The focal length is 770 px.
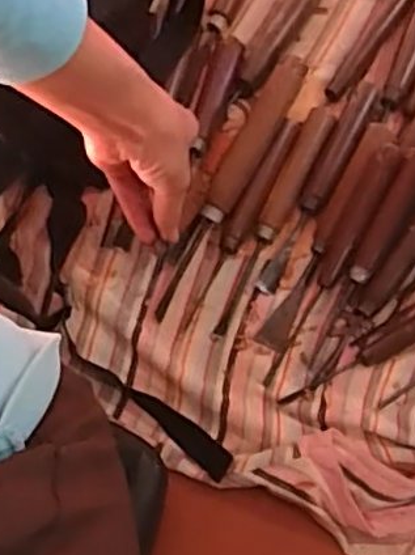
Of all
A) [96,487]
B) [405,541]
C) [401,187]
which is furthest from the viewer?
[401,187]

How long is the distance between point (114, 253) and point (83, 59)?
0.19 meters

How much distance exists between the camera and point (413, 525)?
485mm

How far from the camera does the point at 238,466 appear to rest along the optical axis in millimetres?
496

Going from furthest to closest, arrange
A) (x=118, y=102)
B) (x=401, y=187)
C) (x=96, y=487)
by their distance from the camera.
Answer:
(x=401, y=187) > (x=118, y=102) > (x=96, y=487)

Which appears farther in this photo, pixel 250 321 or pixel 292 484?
pixel 250 321

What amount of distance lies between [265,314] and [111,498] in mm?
243

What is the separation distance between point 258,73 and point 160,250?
158 millimetres

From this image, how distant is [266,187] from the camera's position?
575 millimetres

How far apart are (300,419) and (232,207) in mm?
159

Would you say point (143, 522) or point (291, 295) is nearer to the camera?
point (143, 522)

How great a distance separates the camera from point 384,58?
611 mm

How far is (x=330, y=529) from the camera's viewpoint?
19.32 inches

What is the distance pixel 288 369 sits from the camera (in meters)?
0.53

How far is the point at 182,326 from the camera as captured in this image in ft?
1.81

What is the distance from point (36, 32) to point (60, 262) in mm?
211

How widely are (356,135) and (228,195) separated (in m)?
0.11

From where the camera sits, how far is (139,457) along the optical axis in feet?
1.50

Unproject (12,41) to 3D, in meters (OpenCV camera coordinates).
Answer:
(-0.085, -0.103, 0.373)

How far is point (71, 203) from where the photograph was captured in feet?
1.92

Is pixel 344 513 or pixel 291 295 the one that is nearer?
pixel 344 513

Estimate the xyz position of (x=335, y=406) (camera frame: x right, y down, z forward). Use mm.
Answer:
(88, 89, 520)

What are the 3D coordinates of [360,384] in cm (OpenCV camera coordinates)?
(10.7, 7.4, 52.6)
